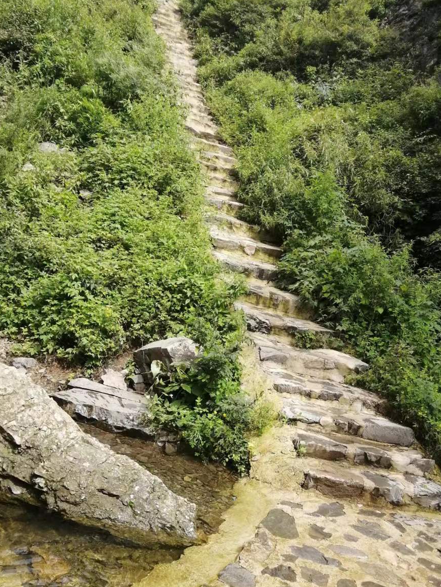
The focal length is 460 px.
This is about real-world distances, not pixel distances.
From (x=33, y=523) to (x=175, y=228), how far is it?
482cm

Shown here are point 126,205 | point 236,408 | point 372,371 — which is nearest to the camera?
point 236,408

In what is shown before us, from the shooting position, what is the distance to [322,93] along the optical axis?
14173 mm

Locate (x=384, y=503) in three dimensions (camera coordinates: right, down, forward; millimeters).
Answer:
(1696, 2180, 4569)

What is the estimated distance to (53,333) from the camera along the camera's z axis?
5776mm

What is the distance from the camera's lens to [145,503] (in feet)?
12.5

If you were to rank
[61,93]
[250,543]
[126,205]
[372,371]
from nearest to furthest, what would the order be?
[250,543] → [372,371] → [126,205] → [61,93]

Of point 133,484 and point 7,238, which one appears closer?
point 133,484

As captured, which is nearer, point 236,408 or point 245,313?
point 236,408

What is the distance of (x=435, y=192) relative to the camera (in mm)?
9738

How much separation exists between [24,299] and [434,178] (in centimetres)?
843

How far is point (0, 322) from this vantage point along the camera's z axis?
591cm

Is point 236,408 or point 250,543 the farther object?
point 236,408

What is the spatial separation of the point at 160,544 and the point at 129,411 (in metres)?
1.74

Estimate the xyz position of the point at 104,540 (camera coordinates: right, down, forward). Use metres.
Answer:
(-0.85, 1.85, 3.46)

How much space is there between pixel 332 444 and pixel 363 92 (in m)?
11.9

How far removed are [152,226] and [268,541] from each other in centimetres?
492

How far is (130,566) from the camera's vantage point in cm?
322

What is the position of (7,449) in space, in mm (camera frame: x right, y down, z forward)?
(-1810, 1342, 4070)

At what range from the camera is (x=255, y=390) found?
5.60 meters

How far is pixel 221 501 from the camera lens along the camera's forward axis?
423cm

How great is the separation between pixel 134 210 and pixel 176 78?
720 cm

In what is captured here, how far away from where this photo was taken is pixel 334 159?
35.2 feet
